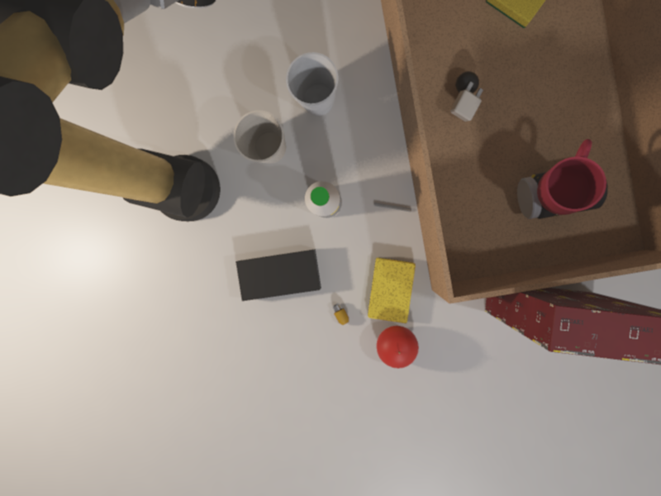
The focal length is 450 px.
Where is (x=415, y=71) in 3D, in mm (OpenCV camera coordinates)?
(159, -332, 838)

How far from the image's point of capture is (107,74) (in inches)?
20.56

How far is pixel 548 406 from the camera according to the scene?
84.3 centimetres

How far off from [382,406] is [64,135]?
2.281 feet

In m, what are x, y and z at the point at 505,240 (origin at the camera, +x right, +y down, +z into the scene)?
(0.328, -0.015, 0.836)

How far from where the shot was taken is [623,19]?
76.3 centimetres

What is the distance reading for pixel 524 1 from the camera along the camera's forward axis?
0.794 metres

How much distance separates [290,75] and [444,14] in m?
0.324

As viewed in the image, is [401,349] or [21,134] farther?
[401,349]

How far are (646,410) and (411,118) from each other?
69.5 cm

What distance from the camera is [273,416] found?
2.887 ft

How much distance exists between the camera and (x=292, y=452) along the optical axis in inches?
34.62

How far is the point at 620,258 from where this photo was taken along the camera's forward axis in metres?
0.772

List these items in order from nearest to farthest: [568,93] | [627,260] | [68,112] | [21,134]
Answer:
[21,134] → [627,260] → [568,93] → [68,112]

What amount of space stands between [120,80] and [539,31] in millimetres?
807

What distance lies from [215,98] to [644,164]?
0.790 meters

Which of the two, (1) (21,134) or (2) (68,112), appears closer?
(1) (21,134)

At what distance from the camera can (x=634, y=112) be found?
776 mm

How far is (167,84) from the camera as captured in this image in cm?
87.5

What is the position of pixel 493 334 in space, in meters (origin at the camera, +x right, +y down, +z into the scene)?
(0.310, 0.164, 0.846)

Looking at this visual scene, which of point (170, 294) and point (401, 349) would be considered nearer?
point (401, 349)

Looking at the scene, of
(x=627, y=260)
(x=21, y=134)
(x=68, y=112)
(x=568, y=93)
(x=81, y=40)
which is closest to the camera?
(x=21, y=134)

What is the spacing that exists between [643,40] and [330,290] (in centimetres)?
67.3
